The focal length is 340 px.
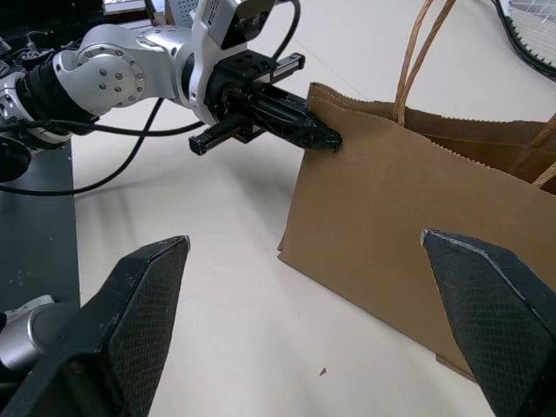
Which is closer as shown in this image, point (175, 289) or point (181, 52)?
point (175, 289)

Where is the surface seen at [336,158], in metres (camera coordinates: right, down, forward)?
(0.040, -0.032, 0.222)

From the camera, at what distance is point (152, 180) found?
36.1 centimetres

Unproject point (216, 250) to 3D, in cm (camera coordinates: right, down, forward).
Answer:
(-5.2, 3.8, 30.9)

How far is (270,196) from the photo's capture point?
13.53 inches

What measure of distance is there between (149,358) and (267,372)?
0.639 ft

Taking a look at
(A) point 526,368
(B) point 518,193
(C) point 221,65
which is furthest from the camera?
(C) point 221,65

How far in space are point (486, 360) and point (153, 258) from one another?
76mm

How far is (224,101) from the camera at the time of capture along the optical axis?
24.3 cm

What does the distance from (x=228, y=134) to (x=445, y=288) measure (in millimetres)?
181

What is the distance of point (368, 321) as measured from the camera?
0.264m

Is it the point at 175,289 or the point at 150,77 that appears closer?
the point at 175,289

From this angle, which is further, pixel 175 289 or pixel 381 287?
pixel 381 287

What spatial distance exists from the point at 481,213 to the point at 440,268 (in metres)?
0.106

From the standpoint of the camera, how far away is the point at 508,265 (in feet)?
0.235

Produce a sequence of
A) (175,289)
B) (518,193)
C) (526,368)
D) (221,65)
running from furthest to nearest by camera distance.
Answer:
(221,65) → (518,193) → (175,289) → (526,368)

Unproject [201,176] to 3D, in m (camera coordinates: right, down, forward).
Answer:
(-0.076, -0.033, 0.362)

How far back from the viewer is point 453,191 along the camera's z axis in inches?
7.16

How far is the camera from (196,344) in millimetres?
260

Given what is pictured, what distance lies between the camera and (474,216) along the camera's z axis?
18.1 cm

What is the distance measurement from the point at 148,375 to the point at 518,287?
7.6cm

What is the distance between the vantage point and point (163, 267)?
0.264ft

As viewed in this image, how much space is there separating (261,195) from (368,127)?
164mm
